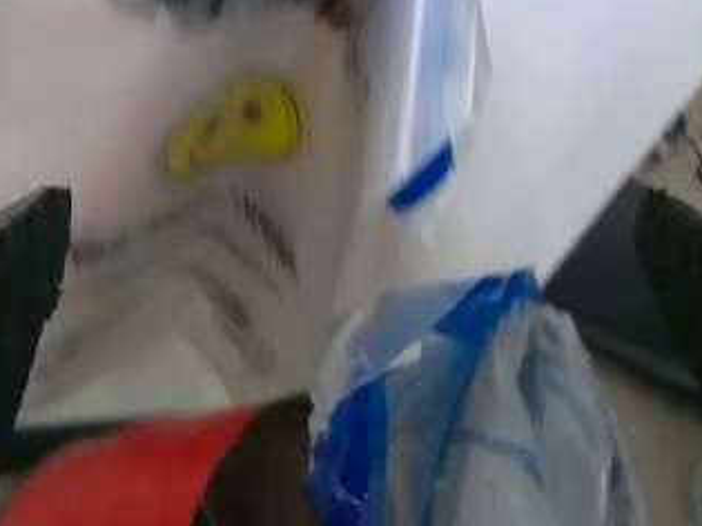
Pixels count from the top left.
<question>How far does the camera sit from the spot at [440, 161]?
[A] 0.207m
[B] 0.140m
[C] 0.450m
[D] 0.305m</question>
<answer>[C]</answer>
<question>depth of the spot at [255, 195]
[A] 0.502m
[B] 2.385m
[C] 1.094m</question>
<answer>[A]</answer>
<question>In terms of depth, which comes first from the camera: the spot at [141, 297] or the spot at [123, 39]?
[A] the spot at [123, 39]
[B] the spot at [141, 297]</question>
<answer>[A]</answer>
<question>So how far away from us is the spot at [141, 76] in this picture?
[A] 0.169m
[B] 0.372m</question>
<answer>[B]</answer>
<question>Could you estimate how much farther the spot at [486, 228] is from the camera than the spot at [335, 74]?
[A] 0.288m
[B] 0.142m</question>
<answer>[A]</answer>
